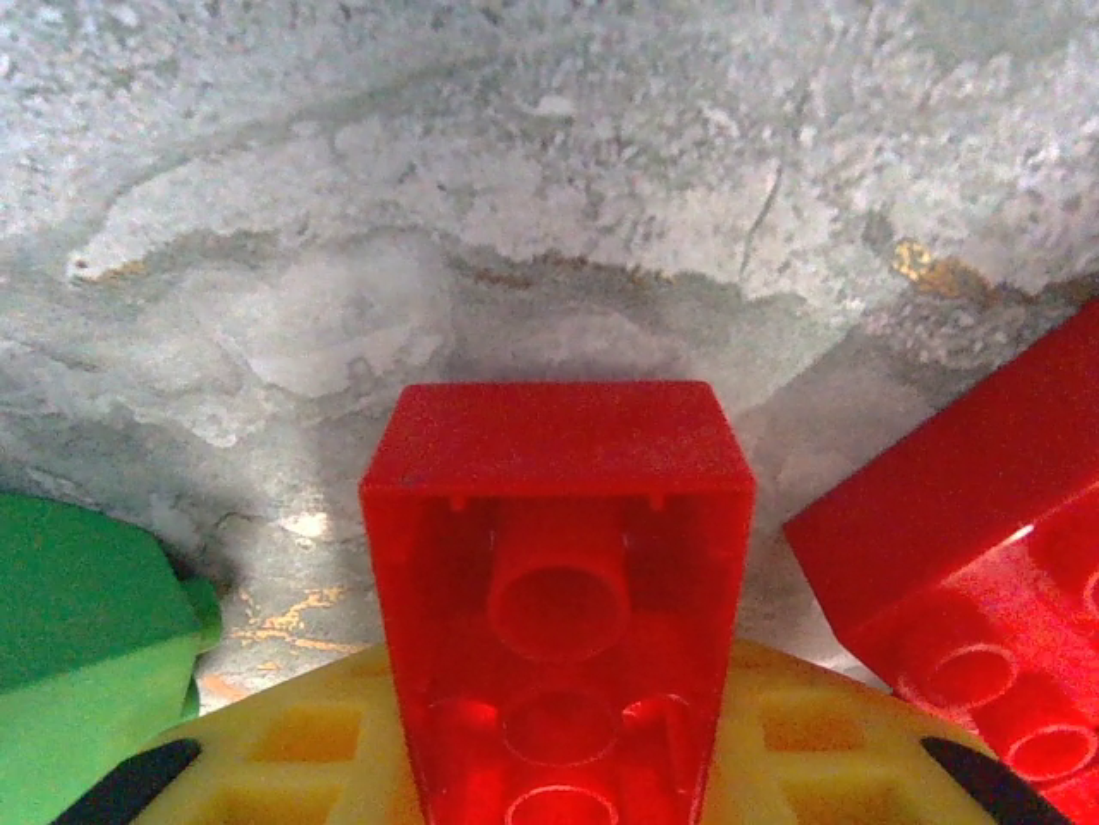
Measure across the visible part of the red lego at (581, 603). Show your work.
Physical size: about 3.0 cm
Edges: (382, 603), (735, 603)
Apparent size = 735 - 382 = 353 px
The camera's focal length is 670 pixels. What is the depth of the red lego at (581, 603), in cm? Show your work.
Depth = focal length * physical size / apparent size = 670 * 3.0 / 353 = 5.7 cm
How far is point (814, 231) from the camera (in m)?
0.066
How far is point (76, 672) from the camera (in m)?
0.067
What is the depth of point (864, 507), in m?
0.076
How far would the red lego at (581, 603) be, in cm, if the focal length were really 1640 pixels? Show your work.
Depth = focal length * physical size / apparent size = 1640 * 3.0 / 353 = 13.9 cm
